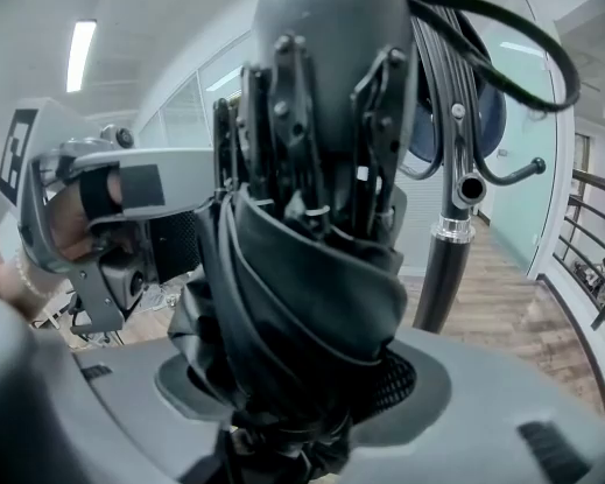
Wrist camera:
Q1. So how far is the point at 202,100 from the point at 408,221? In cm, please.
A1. About 245.2 centimetres.

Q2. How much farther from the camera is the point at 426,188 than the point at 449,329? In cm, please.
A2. About 20.8 centimetres.

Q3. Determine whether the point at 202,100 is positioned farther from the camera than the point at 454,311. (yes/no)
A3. Yes.

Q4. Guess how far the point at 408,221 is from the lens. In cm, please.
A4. About 126.1 centimetres.

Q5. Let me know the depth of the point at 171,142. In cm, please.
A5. About 200.2 centimetres.

